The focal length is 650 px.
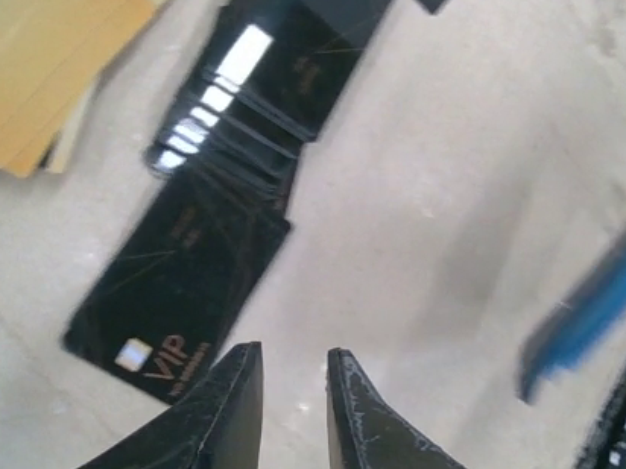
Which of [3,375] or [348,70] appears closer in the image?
[3,375]

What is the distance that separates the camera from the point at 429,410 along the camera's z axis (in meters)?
0.300

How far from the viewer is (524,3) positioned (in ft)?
1.139

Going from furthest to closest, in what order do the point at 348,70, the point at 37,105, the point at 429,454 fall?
the point at 348,70
the point at 37,105
the point at 429,454

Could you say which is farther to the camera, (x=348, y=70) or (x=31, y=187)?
(x=348, y=70)

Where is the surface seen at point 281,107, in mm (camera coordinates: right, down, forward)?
(-13, -52, 270)

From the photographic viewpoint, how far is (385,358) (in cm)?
29.6

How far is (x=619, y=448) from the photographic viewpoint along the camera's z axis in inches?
12.94

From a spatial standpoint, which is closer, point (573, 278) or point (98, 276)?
point (98, 276)

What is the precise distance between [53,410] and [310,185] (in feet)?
0.460

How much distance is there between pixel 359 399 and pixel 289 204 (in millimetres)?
190

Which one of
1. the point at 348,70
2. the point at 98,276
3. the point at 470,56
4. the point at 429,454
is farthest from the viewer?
the point at 470,56

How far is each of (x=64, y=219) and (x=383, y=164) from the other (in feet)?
0.468

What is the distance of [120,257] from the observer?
25.8 cm

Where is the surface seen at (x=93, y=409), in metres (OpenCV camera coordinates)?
(-0.086, 0.068, 0.254)

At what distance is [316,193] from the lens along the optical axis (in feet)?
0.970

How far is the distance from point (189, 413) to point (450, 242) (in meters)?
0.233

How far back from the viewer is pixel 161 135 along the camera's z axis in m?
0.265

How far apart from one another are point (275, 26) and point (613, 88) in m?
0.203

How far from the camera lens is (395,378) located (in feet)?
0.973

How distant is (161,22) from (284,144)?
0.250 ft

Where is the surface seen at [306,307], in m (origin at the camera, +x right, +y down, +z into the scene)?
(-0.003, 0.032, 0.287)

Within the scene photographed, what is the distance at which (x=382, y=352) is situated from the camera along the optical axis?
0.971ft
